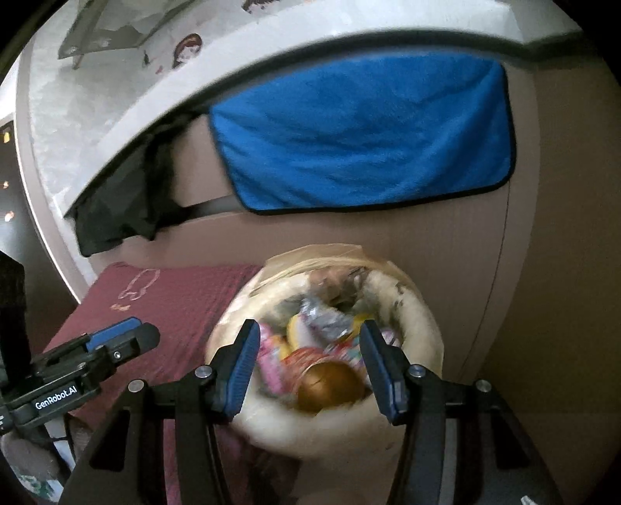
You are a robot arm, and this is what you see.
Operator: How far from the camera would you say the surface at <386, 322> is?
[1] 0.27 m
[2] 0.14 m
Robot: 1
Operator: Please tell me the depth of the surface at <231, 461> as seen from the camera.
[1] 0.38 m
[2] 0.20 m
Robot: 2
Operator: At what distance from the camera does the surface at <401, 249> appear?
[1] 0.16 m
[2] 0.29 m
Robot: 2
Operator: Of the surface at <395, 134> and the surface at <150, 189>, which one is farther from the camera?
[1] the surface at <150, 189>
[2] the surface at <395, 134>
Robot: 1
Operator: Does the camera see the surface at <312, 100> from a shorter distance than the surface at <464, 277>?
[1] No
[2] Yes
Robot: 2
